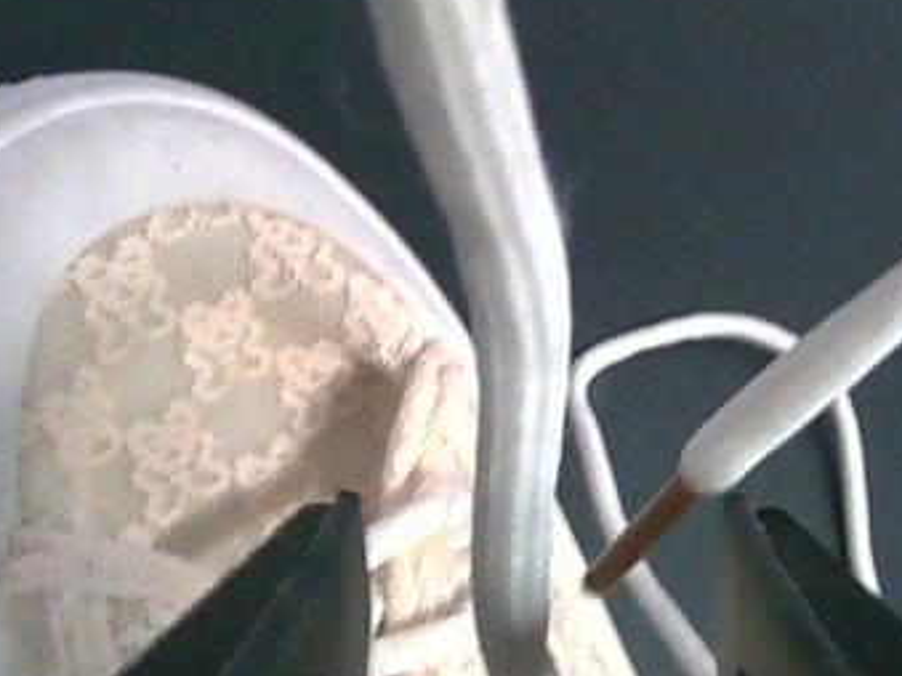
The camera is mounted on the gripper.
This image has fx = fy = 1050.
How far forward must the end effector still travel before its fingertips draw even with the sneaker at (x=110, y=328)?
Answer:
5 cm
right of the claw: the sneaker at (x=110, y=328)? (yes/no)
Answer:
no
